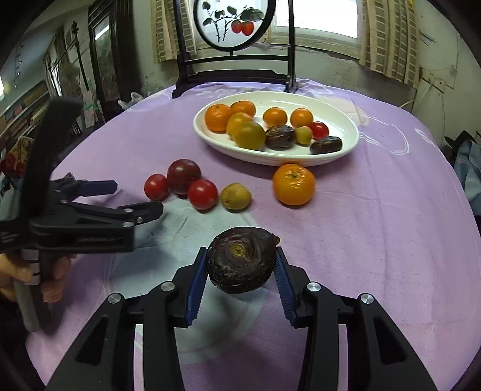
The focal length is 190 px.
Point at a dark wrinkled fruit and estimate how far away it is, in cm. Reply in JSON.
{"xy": [240, 263], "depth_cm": 10.5}
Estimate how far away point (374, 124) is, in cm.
28.9
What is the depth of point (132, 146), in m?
0.29
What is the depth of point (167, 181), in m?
0.19
